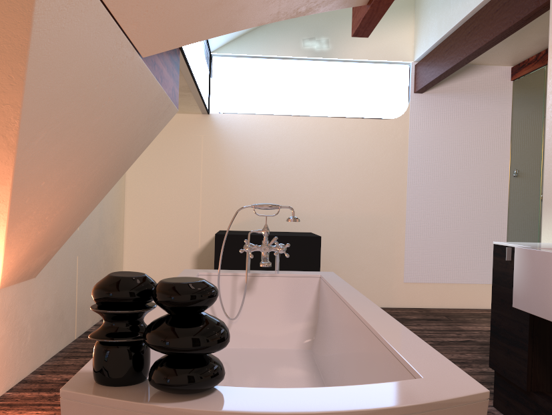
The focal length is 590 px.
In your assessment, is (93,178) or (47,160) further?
(93,178)

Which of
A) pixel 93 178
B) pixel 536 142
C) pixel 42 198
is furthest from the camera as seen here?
pixel 536 142

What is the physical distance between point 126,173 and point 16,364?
9.57 ft

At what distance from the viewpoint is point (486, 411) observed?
1125 mm

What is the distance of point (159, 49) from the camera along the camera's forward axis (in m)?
2.31

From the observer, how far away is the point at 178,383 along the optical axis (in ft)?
3.33

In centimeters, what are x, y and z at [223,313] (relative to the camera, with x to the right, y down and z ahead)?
(-27, 53, 299)

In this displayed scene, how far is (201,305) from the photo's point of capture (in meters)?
1.05

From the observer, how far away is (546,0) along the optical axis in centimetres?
336

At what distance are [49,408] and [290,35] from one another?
433 centimetres

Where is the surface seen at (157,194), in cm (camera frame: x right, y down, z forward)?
(-117, -12, 590)

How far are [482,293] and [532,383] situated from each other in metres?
3.60

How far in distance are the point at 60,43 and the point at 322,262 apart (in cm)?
457

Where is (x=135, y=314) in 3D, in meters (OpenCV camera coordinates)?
(-0.26, 0.20, 1.10)

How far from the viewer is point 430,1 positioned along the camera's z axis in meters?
5.59

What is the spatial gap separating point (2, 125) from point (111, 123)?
2.54ft

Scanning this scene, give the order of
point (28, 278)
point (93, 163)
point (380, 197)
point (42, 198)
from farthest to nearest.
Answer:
1. point (380, 197)
2. point (28, 278)
3. point (93, 163)
4. point (42, 198)

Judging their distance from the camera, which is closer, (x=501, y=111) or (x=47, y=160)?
(x=47, y=160)

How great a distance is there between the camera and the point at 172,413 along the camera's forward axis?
100 cm

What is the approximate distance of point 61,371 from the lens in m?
3.50

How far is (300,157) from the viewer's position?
5970 mm

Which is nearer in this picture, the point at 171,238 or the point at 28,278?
the point at 28,278

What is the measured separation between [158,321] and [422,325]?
4379 millimetres
